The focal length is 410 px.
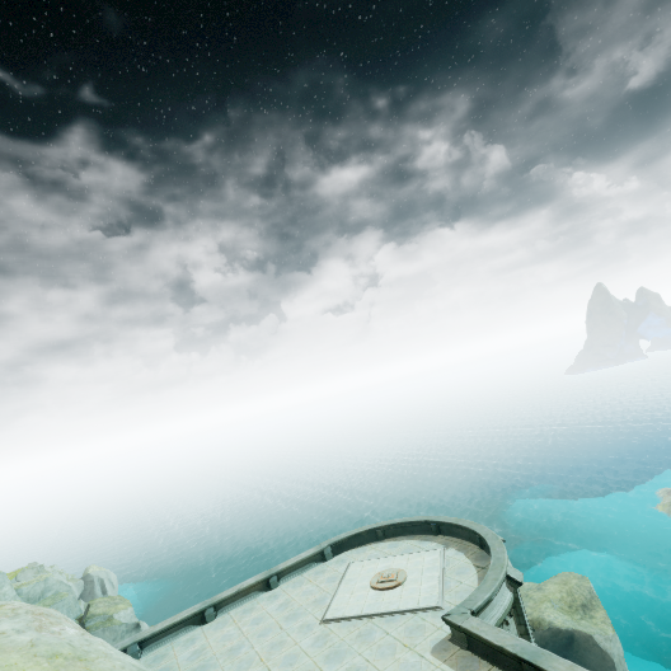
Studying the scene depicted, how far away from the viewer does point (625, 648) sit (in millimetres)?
29783

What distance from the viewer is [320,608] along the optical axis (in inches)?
803

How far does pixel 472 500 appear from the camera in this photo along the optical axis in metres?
75.6

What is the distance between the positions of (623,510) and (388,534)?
111 feet

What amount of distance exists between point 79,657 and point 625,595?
127ft

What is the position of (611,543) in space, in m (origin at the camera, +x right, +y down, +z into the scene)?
(28.60, 21.59, 41.89)

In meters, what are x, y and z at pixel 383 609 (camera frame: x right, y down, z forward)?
(2.19, 12.54, 18.66)

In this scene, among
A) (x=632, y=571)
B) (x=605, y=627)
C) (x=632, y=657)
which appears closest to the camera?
(x=605, y=627)

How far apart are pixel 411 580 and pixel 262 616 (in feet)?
25.8

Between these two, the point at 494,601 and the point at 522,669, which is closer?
the point at 522,669

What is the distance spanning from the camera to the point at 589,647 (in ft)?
78.1

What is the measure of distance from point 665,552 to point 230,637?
4047 centimetres

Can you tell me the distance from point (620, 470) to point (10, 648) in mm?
86664

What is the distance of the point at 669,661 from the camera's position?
29.0 meters

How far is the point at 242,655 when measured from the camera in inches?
720

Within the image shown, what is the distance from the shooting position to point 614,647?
23.7 m

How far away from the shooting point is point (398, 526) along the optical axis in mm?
26527

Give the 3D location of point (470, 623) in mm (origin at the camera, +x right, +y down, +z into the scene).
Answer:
(4953, 10541, 14895)

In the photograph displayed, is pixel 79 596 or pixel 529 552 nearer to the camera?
pixel 529 552

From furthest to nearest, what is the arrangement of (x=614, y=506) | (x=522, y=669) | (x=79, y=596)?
(x=79, y=596)
(x=614, y=506)
(x=522, y=669)

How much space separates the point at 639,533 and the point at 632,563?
251 inches

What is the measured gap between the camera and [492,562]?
18.6 metres
